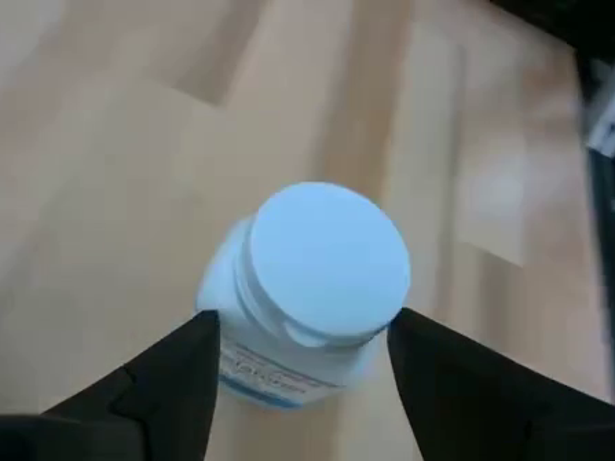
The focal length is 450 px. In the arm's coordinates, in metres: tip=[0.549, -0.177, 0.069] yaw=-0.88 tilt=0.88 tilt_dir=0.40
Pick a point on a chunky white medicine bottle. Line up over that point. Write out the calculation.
Chunky white medicine bottle: at (321, 275)
Where the gripper would land: (304, 330)
Error right in the image ≈ -0.004 m
Error up in the image ≈ 0.006 m
Image right, in the arm's axes = (cos(yaw), sin(yaw)) = (cos(-0.88), sin(-0.88)) = (0.637, -0.771)
Image up, in the arm's axes = (-sin(yaw), cos(yaw)) = (0.771, 0.637)
Move = error right × image right + error up × image up = -0.004 × (0.637, -0.771) + 0.006 × (0.771, 0.637) = (0.002, 0.007) m
New position = tip + move = (0.549, -0.177) + (0.002, 0.007) = (0.551, -0.170) m
Length of the move = √(0.002² + 0.007²) = 0.007 m
Lined up already (within 0.02 m)? 0.007 < 0.02, so yes
